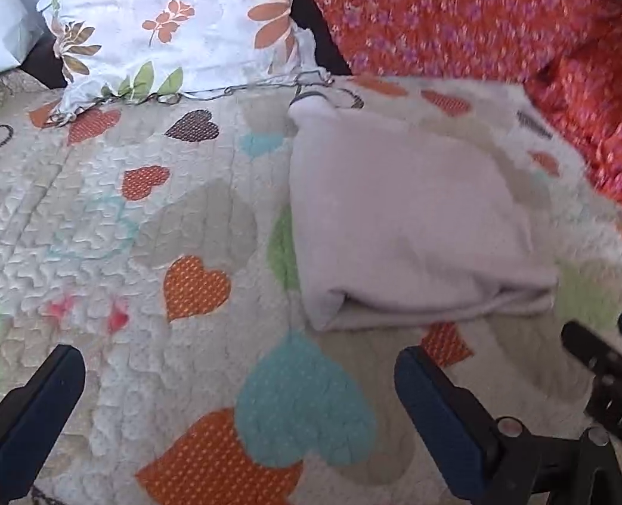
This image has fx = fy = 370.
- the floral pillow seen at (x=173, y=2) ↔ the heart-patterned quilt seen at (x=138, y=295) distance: 44.6 centimeters
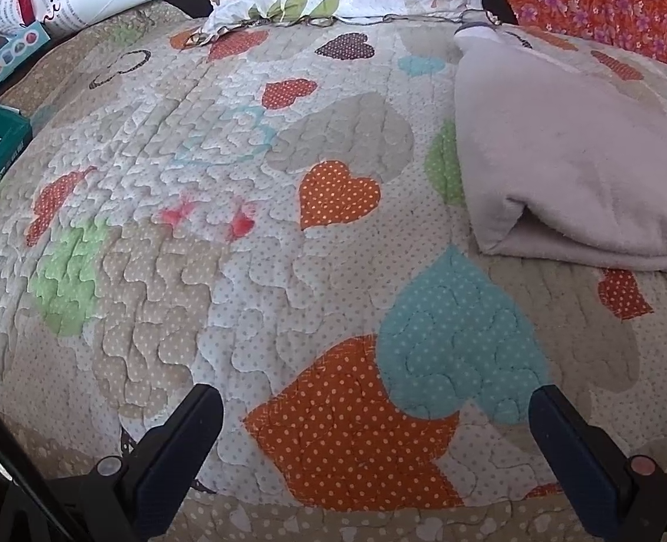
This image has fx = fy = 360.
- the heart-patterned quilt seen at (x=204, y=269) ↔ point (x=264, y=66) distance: 29.0 centimeters
